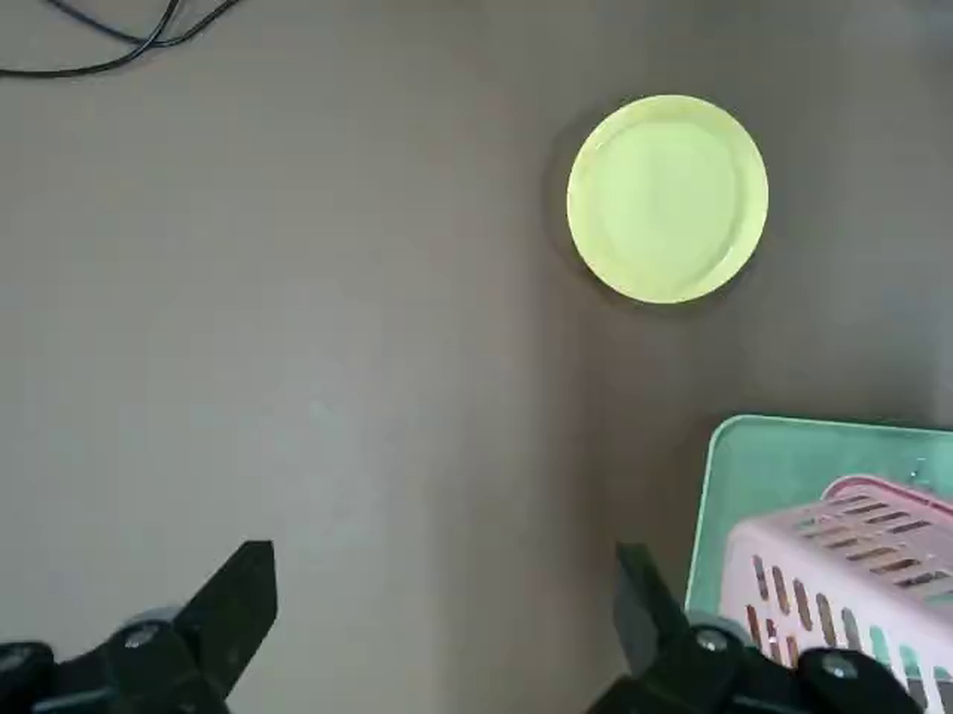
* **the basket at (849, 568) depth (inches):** 12
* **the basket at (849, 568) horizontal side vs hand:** right
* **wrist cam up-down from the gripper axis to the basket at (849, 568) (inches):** 3 down
